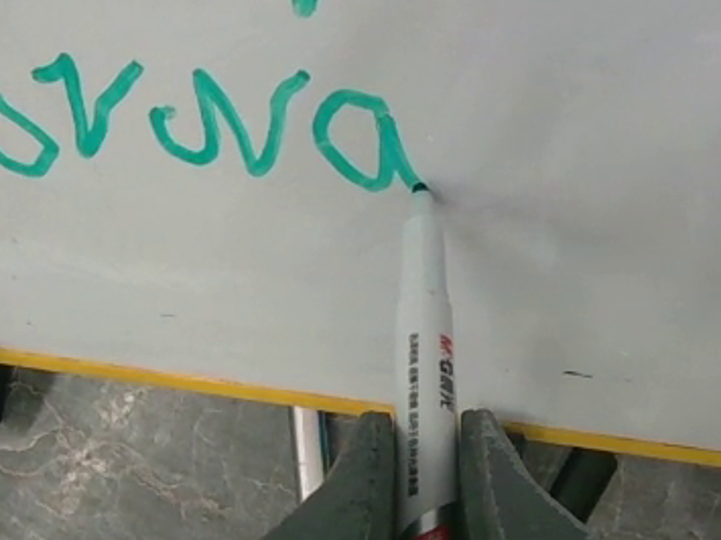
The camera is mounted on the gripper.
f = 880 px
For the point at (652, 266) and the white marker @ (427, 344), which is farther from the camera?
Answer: the point at (652, 266)
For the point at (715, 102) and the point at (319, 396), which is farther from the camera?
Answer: the point at (319, 396)
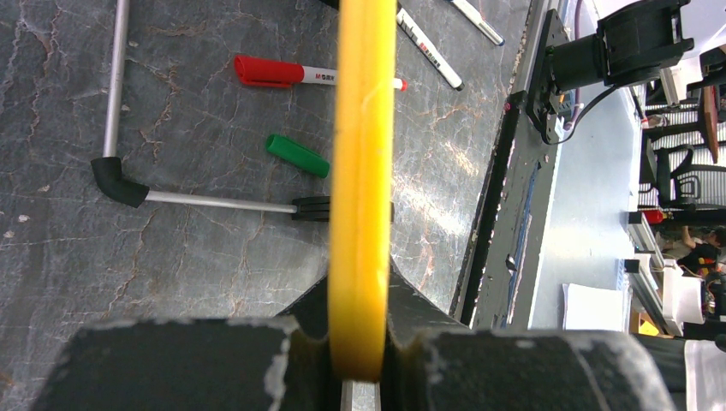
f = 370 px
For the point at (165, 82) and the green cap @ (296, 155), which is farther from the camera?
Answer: the green cap @ (296, 155)
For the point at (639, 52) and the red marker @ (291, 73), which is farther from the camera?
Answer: the point at (639, 52)
